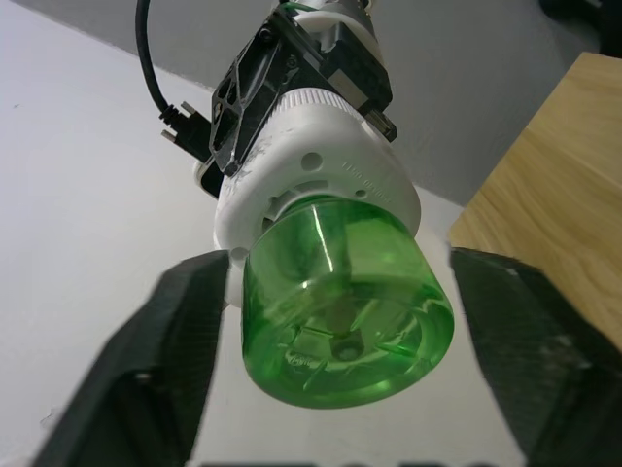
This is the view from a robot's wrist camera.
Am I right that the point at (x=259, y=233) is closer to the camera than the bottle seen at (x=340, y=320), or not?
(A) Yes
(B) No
B
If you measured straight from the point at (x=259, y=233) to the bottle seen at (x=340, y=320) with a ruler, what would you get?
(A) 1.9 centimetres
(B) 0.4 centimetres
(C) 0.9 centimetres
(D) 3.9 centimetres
D
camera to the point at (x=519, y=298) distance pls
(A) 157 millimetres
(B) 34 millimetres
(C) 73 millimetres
C
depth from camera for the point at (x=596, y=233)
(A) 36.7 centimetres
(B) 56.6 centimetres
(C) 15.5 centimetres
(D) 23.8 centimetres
A
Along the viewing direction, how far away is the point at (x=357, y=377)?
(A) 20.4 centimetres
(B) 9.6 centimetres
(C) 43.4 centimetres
B
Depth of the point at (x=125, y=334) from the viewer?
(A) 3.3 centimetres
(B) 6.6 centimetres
B
